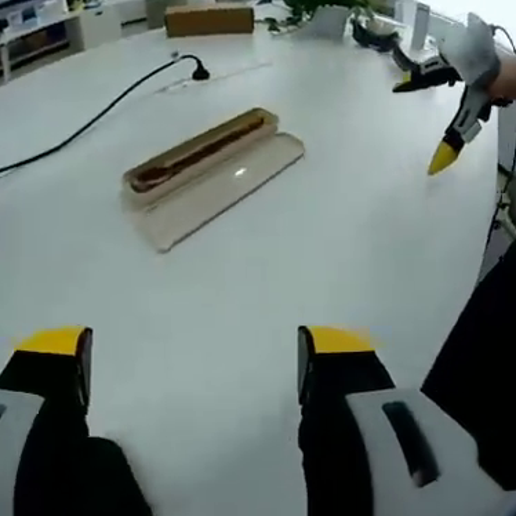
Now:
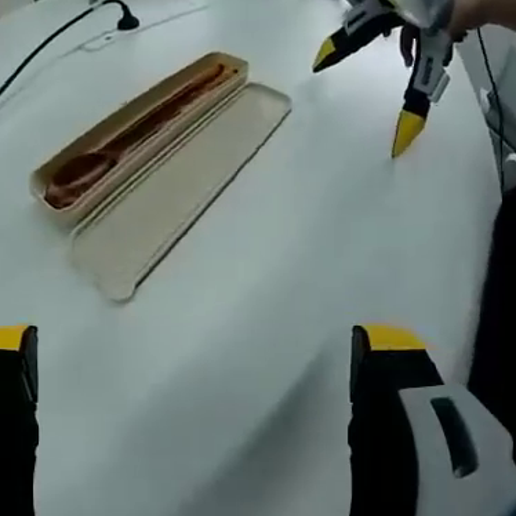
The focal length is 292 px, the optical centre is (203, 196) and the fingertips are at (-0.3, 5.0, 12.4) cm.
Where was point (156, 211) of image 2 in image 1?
[198, 204]
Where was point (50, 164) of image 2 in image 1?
[136, 169]
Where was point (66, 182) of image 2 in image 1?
[146, 180]
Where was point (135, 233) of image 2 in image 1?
[183, 215]
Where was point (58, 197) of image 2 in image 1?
[139, 187]
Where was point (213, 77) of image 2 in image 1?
[255, 126]
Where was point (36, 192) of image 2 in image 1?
[125, 183]
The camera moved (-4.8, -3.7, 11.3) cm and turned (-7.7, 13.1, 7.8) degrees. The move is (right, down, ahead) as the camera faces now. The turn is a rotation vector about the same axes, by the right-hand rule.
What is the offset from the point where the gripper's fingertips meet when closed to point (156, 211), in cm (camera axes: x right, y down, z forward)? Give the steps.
Same point in image 1: (198, 204)
Lens distortion: small
With the camera's turn undone = (198, 204) rotated by (7.7, -13.1, -7.8) degrees = (128, 170)
Disparity in y = 170 − 211 = -41 px
Pixels from centre = 170 − 196 = -26 px
Depth = (focal length × move down − pixels from centre × move ahead) / disparity = (292 × (-3.7) − (-26) × 11.3) / (-41) = (-1080.4 − (-293.8)) / (-41) = -786.6 / (-41) = 19.2 cm
Right of the camera = (x − centre x) × depth / focal length = (156 − 203) × 19.2 / 292 = -3.1 cm
Down from the camera = (y − centre y) × depth / focal length = (211 − 196) × 19.2 / 292 = 1.0 cm
From the fingertips = (right, down, depth) − fingertips = (-3.1, 1.0, 19.2) − (-0.3, 5.0, 12.4) = (-2.8, -4.0, 6.8) cm
Between the fingers? no
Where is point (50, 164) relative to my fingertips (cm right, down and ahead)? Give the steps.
Same point in image 1: (136, 169)
Lens distortion: too large to triangulate
Depth ≈ 19.4 cm
Right of the camera ≈ -11.3 cm
Down from the camera ≈ -2.3 cm
From the fingertips = (right, down, depth) − fingertips = (-11.3, -2.3, 19.4) − (-0.3, 5.0, 12.4) = (-11.0, -7.3, 7.0) cm
Between the fingers? no
